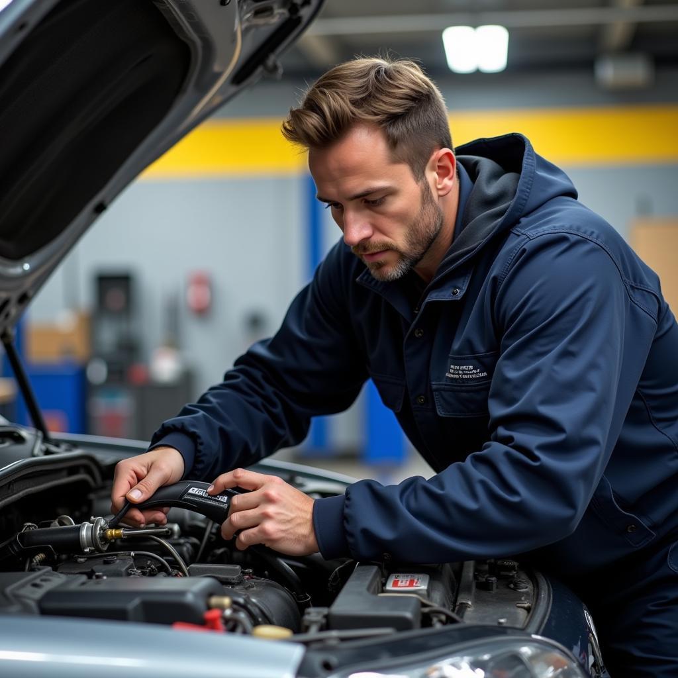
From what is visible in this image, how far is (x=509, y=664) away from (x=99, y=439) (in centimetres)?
169

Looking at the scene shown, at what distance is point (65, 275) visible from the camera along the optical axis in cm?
867

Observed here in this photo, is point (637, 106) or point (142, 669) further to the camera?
point (637, 106)

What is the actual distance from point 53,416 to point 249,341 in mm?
1901

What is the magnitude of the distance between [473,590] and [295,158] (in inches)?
279

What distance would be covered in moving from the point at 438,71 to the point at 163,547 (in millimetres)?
7200

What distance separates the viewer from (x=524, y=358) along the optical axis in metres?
1.46

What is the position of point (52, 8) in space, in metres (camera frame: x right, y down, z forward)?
(-0.47, -0.54, 1.42)

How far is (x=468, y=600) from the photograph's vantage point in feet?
4.76

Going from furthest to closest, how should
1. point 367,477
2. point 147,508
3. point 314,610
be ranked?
point 367,477, point 147,508, point 314,610

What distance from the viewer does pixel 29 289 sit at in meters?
2.15

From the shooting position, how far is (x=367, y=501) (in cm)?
141

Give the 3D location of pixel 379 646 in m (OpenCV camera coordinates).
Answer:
(0.05, 0.39, 1.11)

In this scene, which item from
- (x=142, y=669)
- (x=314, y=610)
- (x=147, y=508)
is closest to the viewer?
(x=142, y=669)

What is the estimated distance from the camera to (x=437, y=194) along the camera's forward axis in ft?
5.67

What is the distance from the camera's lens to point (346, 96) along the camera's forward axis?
64.6 inches

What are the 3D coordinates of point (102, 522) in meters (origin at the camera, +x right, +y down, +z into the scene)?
(-0.43, 0.34, 1.60)

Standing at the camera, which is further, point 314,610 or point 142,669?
point 314,610

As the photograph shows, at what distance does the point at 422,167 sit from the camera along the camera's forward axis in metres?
1.69

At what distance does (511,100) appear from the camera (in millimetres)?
8062

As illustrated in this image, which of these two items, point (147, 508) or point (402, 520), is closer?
point (402, 520)

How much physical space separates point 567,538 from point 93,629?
94 cm

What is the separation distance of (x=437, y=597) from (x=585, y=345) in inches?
18.6
